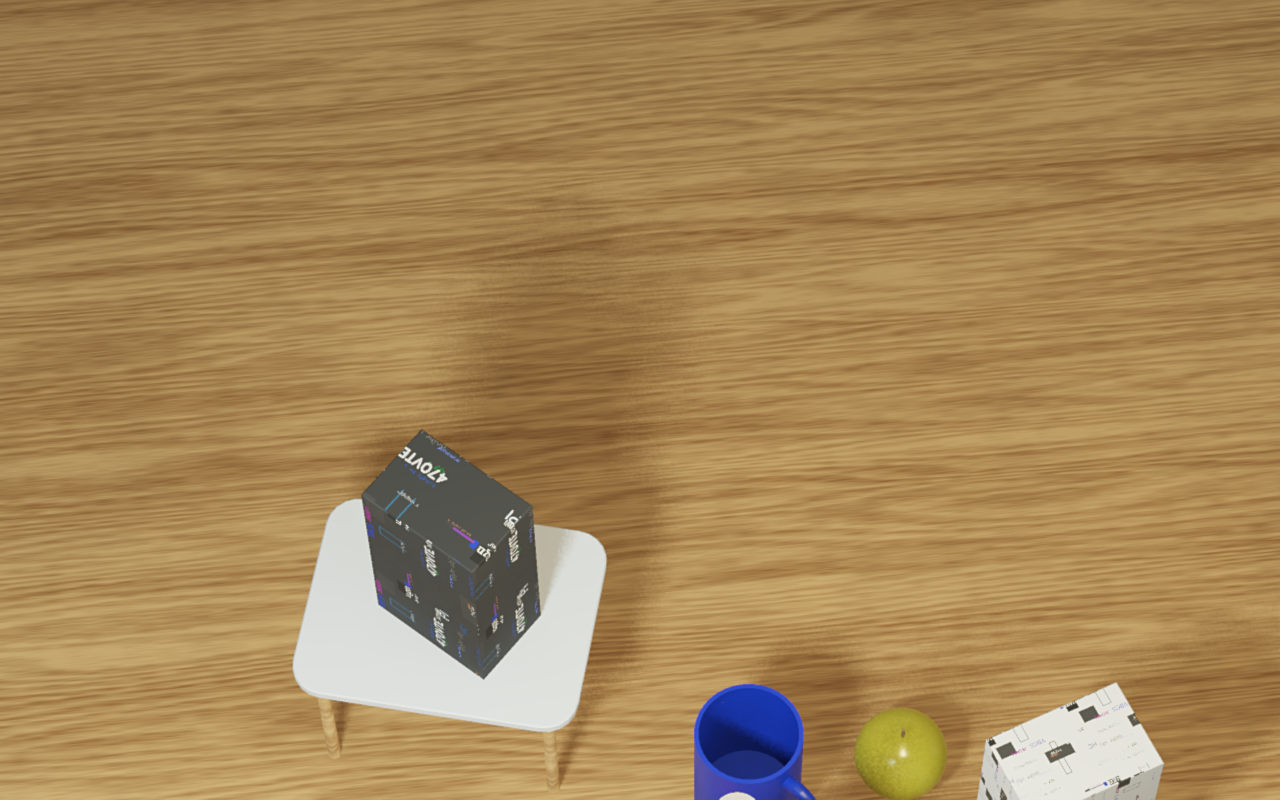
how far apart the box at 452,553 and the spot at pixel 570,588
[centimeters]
approx. 18 centimeters
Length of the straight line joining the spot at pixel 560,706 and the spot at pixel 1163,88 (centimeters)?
approx. 76 centimeters
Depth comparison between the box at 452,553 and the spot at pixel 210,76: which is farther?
the spot at pixel 210,76
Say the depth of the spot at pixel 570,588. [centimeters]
approx. 272 centimeters
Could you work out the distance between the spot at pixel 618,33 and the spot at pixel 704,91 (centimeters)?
approx. 9 centimeters
